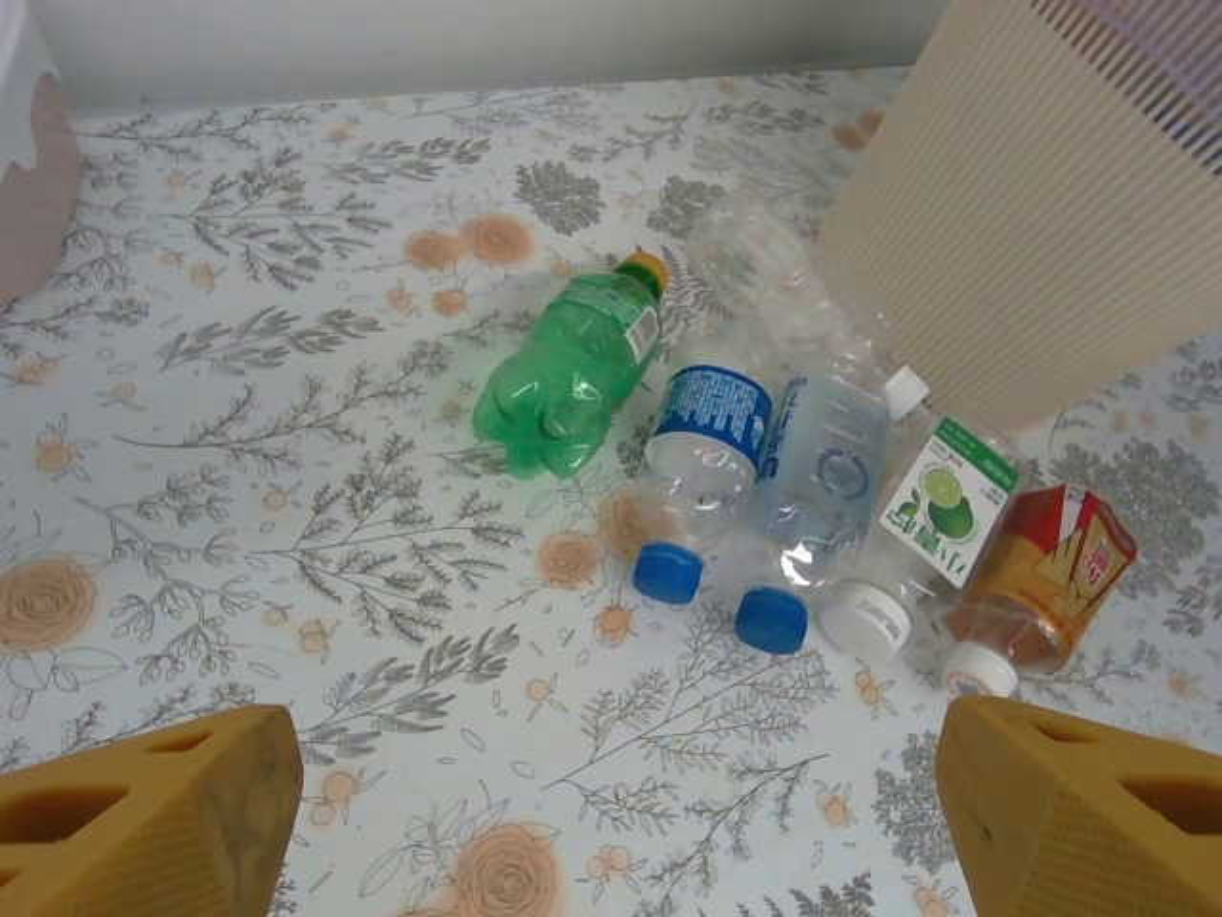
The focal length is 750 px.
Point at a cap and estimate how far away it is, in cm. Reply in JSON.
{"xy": [770, 621], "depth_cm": 34.1}
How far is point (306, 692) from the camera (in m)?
0.31
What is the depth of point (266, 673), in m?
0.31
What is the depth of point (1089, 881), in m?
0.07
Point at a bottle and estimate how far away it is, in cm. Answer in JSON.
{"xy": [548, 400], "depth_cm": 33.3}
